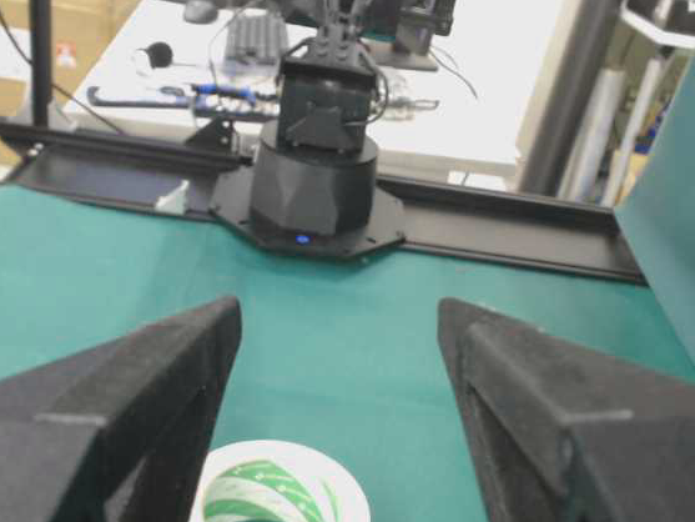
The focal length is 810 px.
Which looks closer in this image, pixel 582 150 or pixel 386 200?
pixel 386 200

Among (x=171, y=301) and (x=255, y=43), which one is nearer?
(x=171, y=301)

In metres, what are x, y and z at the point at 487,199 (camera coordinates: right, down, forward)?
(0.169, -0.075, 0.987)

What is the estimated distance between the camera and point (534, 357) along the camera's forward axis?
0.11 meters

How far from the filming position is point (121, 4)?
238.6 centimetres

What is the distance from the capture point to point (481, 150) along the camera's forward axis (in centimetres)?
130.7

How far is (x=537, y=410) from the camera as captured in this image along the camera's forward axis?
3.75 inches

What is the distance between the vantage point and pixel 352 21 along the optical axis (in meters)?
0.77

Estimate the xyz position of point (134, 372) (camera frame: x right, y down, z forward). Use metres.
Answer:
(-0.028, 0.015, 0.105)

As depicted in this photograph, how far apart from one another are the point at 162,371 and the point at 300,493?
1.305 feet

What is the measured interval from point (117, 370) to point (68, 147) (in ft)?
3.03

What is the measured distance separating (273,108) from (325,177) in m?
0.55

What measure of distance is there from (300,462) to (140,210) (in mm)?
435

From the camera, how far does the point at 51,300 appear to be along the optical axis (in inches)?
26.45

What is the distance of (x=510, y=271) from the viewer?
84.3 centimetres

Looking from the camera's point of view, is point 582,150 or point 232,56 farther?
point 582,150

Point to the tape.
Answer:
(275, 500)

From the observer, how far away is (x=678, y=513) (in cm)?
7.7
